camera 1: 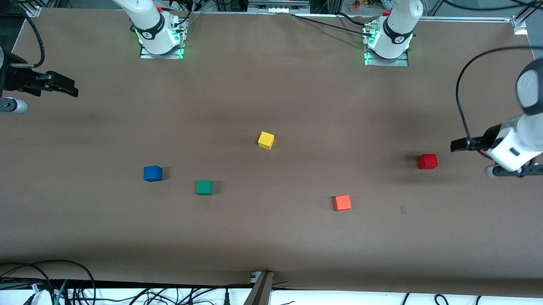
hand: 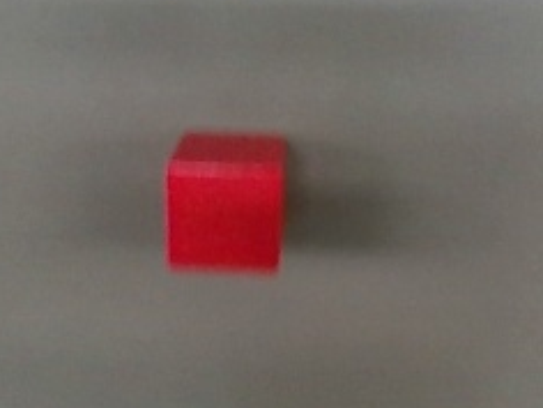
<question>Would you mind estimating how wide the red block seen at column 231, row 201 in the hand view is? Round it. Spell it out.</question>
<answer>Five centimetres</answer>
